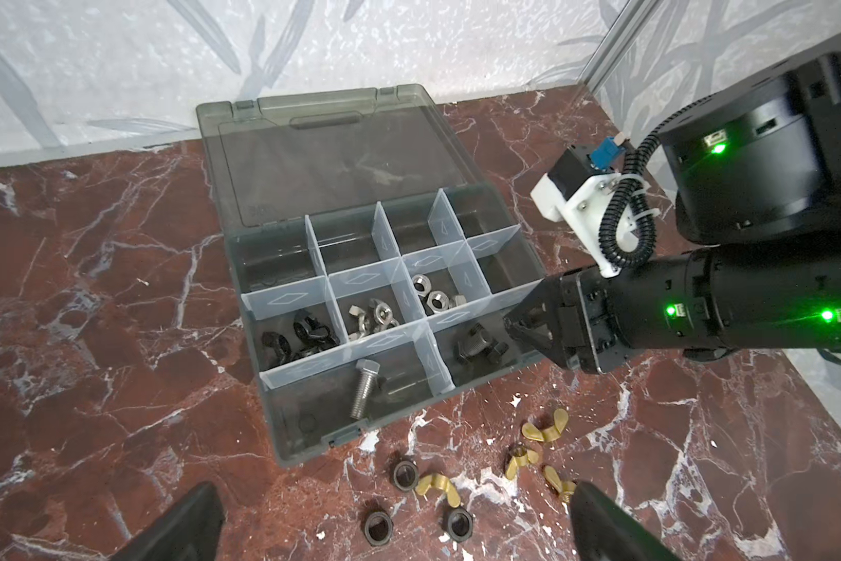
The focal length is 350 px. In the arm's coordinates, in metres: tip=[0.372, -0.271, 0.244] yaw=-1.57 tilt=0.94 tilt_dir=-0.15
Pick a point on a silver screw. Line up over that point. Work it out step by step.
Silver screw: at (364, 392)
Where the gripper would land: (342, 495)
Error right in the picture ≈ 0.013 m
Error up in the picture ≈ 0.078 m
Picture right, in the arm's axes = (cos(yaw), sin(yaw)) = (cos(-1.57), sin(-1.57)) = (0.001, -1.000)
Picture up, in the arm's axes = (-sin(yaw), cos(yaw)) = (1.000, 0.001)
Move = error right * picture right + error up * picture up = 0.013 * (0.001, -1.000) + 0.078 * (1.000, 0.001) = (0.078, -0.013) m
Target = tip + move = (0.372, -0.271) + (0.078, -0.013) = (0.450, -0.284) m
Length of the move = sqrt(0.078^2 + (-0.013)^2) = 0.079 m
Lined up before the move (within 0.02 m)? 0.079 >= 0.02, so no
